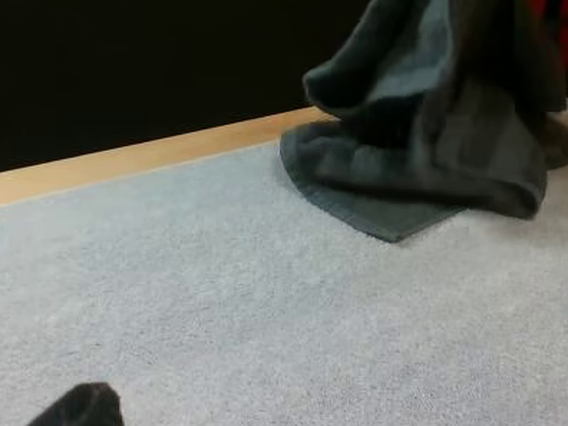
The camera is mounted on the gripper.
viewer distance to the towel at (446, 103):
69.4 cm.
viewer distance to point (218, 116):
102.9 cm.
point (356, 346) depth (from camera):
56.5 cm.
point (148, 375)/point (198, 174) farther from lens:
Point (198, 174).
depth of point (297, 248):
66.1 cm.
the towel at (446, 103) distance from point (148, 375):
32.1 cm.
point (264, 251) camera range:
65.8 cm.
Distance (point (264, 251), point (198, 174)):
13.2 cm.
